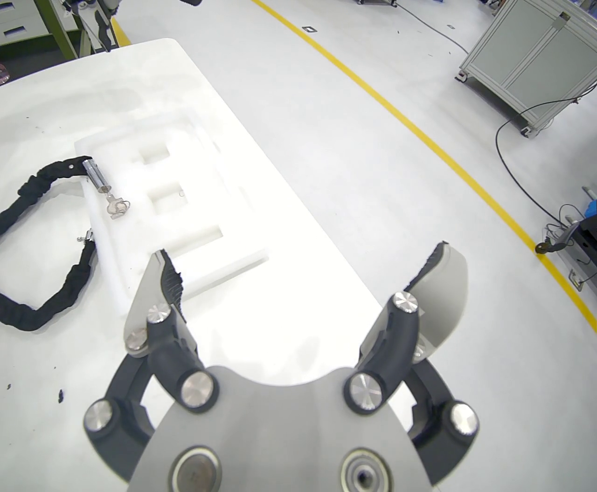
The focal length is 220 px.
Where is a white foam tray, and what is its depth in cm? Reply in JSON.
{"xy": [162, 163], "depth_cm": 35.2}
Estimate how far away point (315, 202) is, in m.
1.16
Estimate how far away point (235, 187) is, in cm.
35.1
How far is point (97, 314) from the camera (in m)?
0.29
